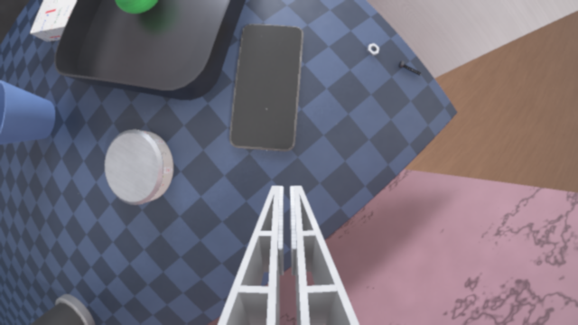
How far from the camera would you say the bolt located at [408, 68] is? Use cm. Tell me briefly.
Estimated at 27 cm.
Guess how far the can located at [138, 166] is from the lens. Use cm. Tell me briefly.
Maybe 24 cm.
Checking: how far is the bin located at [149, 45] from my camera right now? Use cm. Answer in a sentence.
I'd estimate 27 cm.
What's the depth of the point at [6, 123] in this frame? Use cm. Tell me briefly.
About 17 cm.
